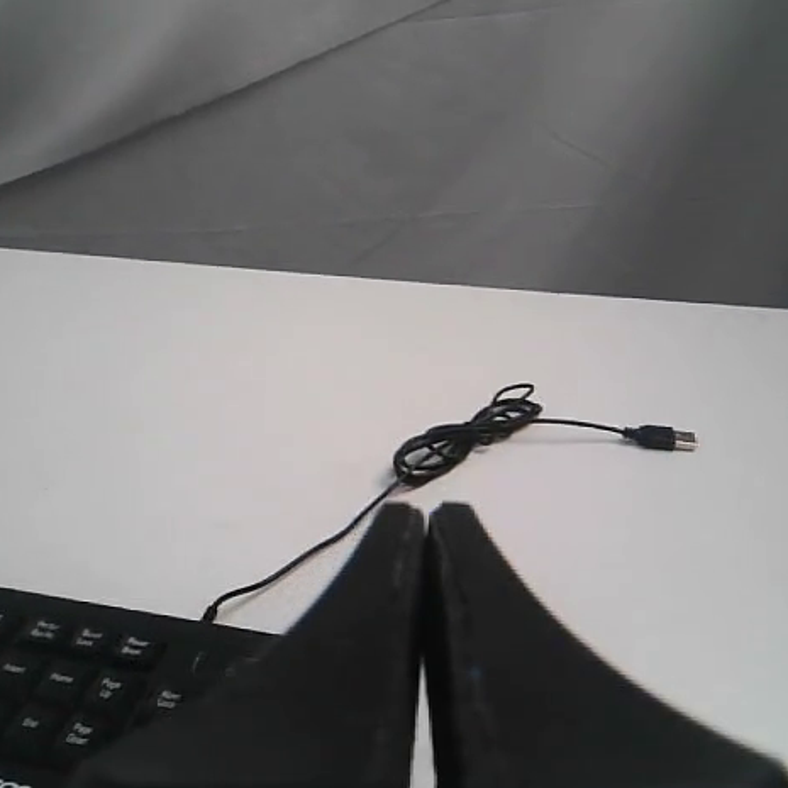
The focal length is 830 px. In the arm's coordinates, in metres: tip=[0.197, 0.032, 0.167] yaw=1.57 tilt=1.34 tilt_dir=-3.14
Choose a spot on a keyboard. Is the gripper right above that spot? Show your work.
Keyboard: pixel (27, 693)
Where the gripper would land: below the picture
Offset right in the picture: about -0.125 m
Offset up in the picture: about 0.089 m
Picture right, in the arm's axes = (cos(yaw), sin(yaw)) = (cos(1.57), sin(1.57)) = (0.001, 1.000)
Picture up, in the arm's axes = (-sin(yaw), cos(yaw)) = (-1.000, 0.001)
Move = offset right * picture right + offset up * picture up = -0.125 * (0.001, 1.000) + 0.089 * (-1.000, 0.001) = (-0.089, -0.125) m
Goal = tip + move = (0.197, 0.032) + (-0.089, -0.125) = (0.108, -0.093) m
Length of the move = sqrt((-0.089)^2 + (-0.125)^2) = 0.153 m
Lined up (within 0.02 m)? 0.153 >= 0.02, so no
